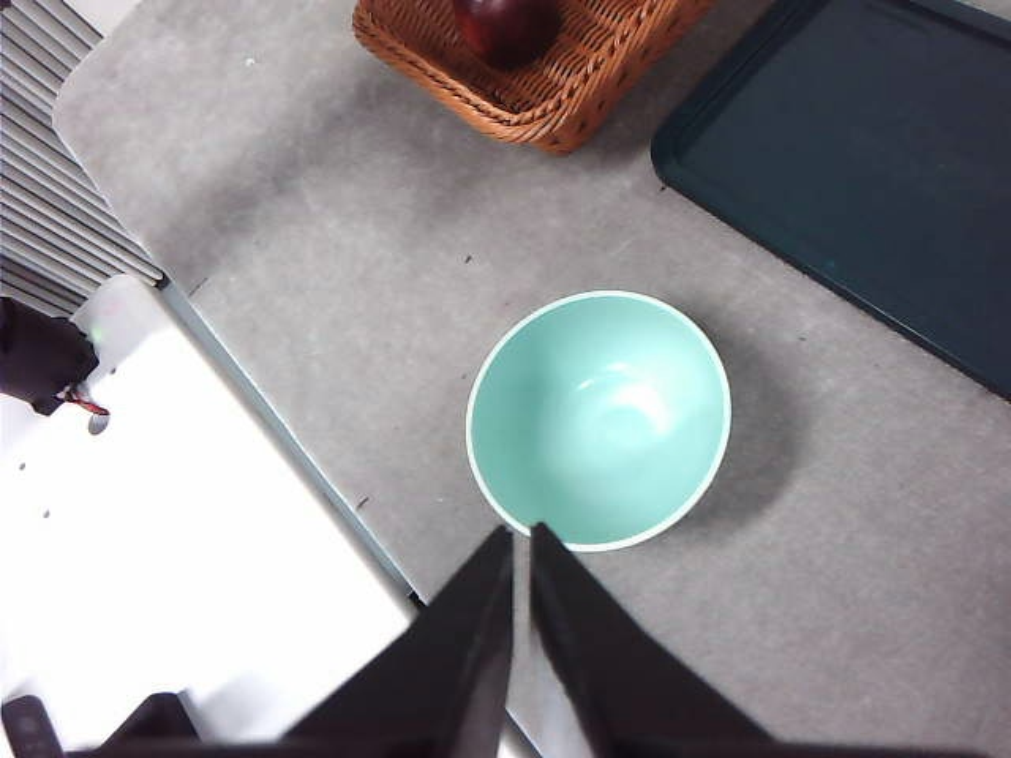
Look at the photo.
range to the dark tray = 373 mm
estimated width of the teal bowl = 121 mm
